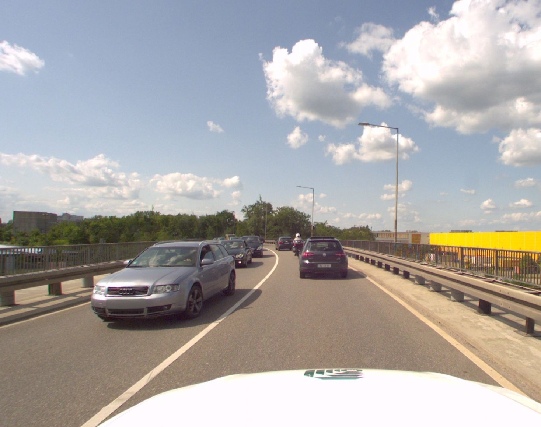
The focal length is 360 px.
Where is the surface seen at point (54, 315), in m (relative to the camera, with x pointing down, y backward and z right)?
(2.08, -8.03, -4.30)

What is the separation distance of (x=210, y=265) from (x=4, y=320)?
3.73 m

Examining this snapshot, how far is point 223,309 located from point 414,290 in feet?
15.4

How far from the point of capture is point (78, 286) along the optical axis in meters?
11.4

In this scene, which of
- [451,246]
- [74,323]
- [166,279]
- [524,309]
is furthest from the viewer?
[451,246]

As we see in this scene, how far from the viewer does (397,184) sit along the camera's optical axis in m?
22.6

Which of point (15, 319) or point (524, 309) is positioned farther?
point (15, 319)

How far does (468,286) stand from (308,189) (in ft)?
155

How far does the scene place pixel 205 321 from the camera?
6790mm

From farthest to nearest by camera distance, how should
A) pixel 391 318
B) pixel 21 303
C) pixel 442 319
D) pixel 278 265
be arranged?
1. pixel 278 265
2. pixel 21 303
3. pixel 391 318
4. pixel 442 319

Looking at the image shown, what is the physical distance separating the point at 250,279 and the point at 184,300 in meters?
6.53

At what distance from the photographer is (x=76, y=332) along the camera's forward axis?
6.50 meters

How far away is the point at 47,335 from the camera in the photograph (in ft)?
20.8

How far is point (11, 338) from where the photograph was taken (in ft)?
20.9

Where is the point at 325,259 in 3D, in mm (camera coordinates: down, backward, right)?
(1488, -11647, 1879)

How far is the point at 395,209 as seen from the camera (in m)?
22.5

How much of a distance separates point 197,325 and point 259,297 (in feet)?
9.15

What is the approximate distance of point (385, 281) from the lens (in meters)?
10.8

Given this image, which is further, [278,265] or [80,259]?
[278,265]

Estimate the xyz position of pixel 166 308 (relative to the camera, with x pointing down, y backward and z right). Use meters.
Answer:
(1.62, -6.46, -1.72)

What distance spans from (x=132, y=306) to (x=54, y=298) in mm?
4157

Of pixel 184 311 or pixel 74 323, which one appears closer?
pixel 184 311

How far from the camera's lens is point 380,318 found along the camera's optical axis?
622cm
